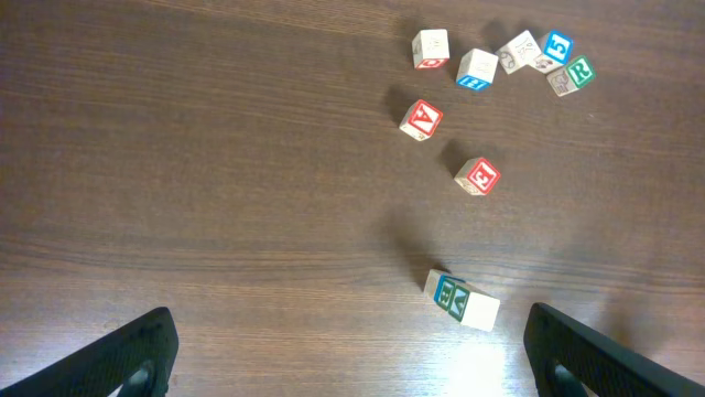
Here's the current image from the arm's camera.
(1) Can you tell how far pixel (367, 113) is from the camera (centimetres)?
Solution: Around 39.5 cm
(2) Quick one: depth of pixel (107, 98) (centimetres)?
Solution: Around 35.4 cm
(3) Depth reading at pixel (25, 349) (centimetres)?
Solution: Around 34.4 cm
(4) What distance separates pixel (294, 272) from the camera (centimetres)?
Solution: Around 38.4 cm
